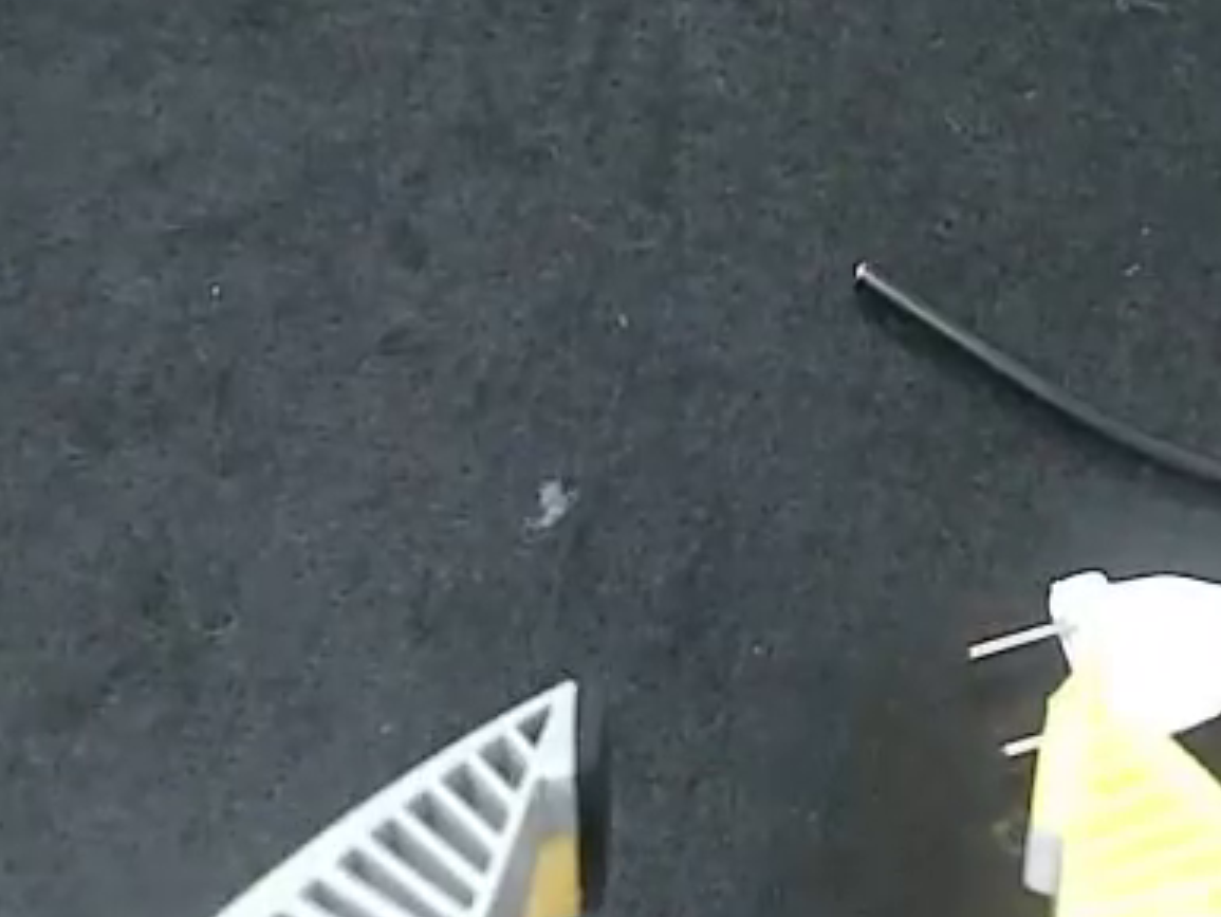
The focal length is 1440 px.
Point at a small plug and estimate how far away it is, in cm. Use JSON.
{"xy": [1206, 633], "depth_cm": 17.6}
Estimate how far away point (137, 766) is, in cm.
18.2
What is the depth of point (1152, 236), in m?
0.20
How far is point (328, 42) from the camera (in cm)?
20.9
